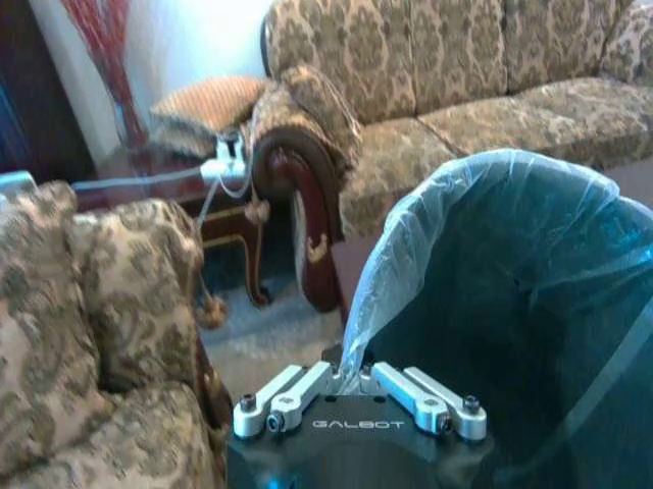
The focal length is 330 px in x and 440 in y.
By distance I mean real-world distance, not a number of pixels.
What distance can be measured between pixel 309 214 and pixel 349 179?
7.53 inches

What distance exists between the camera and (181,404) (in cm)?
69.0

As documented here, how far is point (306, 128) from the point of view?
3.967 ft

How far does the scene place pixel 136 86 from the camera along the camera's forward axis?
1849 mm

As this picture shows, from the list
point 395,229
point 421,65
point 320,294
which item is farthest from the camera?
point 421,65

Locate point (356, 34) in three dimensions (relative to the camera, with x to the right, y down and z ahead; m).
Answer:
(0.123, -0.797, 1.642)

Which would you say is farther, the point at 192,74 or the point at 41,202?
the point at 192,74

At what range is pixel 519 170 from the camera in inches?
8.93

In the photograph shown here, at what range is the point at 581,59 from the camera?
178.4 cm

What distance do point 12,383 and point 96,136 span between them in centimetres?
171.0

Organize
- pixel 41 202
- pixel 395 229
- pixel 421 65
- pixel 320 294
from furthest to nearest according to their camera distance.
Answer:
pixel 421 65 > pixel 320 294 > pixel 41 202 > pixel 395 229

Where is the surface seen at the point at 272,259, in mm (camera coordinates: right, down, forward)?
(-274, 42, 1539)

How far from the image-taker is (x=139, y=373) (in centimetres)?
73.9

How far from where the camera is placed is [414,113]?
176.1 cm

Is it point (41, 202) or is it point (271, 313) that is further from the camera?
point (271, 313)

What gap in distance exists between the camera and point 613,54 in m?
1.76

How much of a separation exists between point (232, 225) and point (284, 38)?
756 mm

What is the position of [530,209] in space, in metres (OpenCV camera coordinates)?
(0.143, -0.021, 0.238)

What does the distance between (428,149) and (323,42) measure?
675 millimetres

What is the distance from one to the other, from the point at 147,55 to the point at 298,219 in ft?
3.94

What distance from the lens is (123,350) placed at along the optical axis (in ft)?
2.38

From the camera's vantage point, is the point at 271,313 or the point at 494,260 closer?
the point at 494,260

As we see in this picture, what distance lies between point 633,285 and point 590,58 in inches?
83.95
